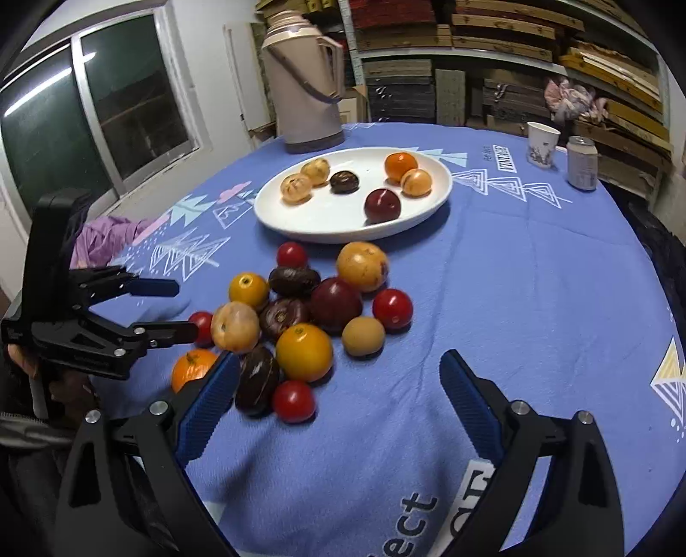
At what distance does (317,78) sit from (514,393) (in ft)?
2.121

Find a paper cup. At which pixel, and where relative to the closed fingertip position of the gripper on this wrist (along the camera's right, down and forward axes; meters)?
[542, 144], offset (0.390, -0.302, 0.210)

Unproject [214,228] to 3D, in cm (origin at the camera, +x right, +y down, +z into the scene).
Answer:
(-19.3, -8.4, 37.2)

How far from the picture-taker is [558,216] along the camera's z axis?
25.5 cm

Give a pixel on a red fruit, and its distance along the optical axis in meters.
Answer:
(293, 401), 0.144 meters

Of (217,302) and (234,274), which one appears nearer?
(217,302)

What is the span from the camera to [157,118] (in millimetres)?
1016

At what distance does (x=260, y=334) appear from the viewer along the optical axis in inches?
7.98

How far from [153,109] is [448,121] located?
167.8 cm

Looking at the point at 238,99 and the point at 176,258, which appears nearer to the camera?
the point at 176,258

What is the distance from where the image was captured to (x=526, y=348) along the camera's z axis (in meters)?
0.154

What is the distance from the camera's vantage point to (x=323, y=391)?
167 mm

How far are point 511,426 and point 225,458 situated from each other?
0.165 meters

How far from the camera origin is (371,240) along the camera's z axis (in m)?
0.276

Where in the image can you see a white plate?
[326, 227]

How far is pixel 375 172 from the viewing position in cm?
38.9

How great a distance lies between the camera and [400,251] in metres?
0.257

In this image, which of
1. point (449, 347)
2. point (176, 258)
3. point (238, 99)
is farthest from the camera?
point (238, 99)

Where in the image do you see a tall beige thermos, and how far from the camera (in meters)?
[306, 82], 0.442 meters

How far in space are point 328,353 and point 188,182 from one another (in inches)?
59.09

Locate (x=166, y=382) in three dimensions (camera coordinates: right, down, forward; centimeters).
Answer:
(-15.0, 8.8, 18.2)

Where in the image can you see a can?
(582,163)
